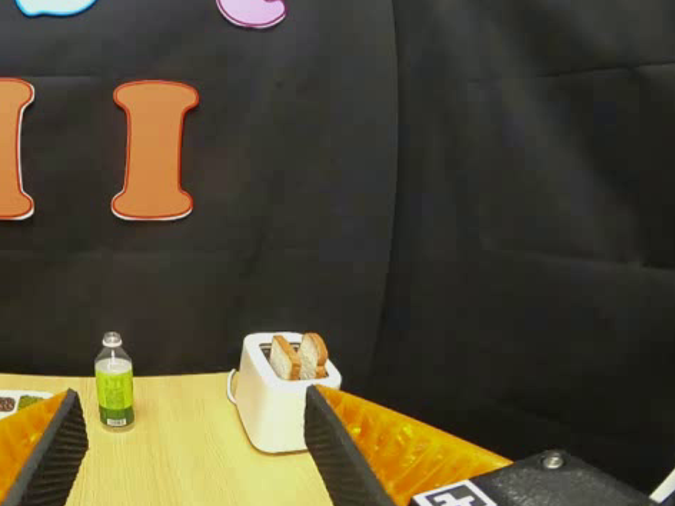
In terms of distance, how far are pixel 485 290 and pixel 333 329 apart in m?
0.36

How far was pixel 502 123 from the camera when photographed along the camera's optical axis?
2.657ft

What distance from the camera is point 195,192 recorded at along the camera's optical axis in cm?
81.3

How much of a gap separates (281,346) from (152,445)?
0.858 ft

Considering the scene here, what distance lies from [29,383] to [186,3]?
2.919 feet

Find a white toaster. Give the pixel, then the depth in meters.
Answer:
(278, 393), 0.596 meters

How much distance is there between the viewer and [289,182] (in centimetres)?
89.4

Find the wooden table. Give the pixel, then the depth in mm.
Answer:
(182,496), 500 mm

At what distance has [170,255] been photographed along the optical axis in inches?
32.42

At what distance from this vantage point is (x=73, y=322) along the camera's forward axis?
770 mm

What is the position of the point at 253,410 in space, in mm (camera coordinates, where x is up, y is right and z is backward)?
(-267, -107, -636)

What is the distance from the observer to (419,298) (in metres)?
0.98

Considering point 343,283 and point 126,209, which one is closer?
point 126,209

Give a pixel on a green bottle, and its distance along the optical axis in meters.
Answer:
(113,380), 0.601 meters

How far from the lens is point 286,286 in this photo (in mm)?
952

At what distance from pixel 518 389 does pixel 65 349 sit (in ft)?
2.88

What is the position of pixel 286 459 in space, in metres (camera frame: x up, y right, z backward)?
(-0.345, -0.049, -0.612)

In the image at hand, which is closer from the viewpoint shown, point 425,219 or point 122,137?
point 122,137

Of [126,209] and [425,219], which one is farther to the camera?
[425,219]

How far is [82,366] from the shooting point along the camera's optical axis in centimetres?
80.1
